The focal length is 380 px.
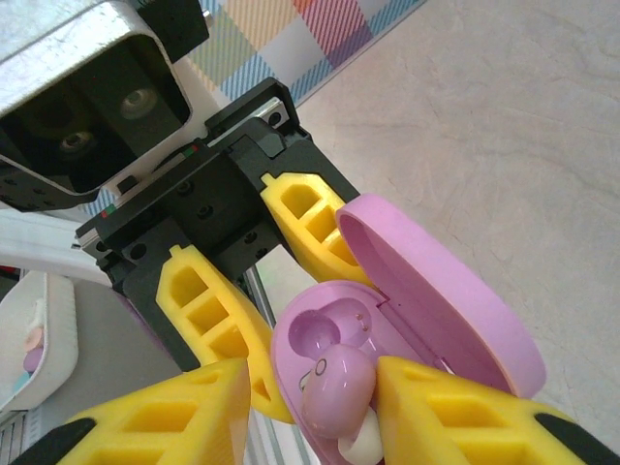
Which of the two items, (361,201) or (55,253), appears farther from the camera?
(55,253)

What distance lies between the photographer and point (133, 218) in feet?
0.417

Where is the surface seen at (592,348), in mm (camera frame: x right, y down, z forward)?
(230, 92, 303)

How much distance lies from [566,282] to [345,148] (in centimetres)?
30.9

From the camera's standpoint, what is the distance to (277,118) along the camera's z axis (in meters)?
0.152

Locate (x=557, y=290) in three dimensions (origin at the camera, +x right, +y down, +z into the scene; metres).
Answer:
(0.221, 0.049, 0.331)

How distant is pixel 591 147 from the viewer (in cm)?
36.5

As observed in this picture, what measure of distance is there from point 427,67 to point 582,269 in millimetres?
326

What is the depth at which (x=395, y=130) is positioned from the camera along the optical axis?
1.631 ft

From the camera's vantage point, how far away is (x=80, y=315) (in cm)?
69.8

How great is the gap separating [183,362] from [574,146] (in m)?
0.418

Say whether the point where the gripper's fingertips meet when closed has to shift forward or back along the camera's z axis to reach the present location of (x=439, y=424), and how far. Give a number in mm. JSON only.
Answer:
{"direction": "back", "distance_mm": 32}

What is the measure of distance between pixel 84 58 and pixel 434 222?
39.1cm

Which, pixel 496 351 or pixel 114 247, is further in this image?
pixel 114 247

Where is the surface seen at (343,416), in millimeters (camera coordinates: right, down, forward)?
(8, 39, 82)

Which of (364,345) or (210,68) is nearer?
(364,345)

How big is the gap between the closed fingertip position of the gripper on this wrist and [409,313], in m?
0.032

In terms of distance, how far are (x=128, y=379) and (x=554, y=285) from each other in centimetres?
56.3

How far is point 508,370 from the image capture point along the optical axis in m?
0.066

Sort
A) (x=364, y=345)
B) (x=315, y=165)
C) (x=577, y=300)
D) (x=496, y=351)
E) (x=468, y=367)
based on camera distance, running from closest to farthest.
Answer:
1. (x=496, y=351)
2. (x=468, y=367)
3. (x=364, y=345)
4. (x=315, y=165)
5. (x=577, y=300)

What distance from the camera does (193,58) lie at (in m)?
0.585

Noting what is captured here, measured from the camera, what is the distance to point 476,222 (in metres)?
0.393

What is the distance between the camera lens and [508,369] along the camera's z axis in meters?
0.066

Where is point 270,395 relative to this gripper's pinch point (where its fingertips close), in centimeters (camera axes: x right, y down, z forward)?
(-1.1, 1.1, 1.6)

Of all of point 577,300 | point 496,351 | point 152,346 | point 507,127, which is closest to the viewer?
point 496,351

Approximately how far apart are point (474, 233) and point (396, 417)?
0.353 m

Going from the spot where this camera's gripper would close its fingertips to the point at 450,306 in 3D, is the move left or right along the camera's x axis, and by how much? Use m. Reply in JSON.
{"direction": "right", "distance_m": 0.025}
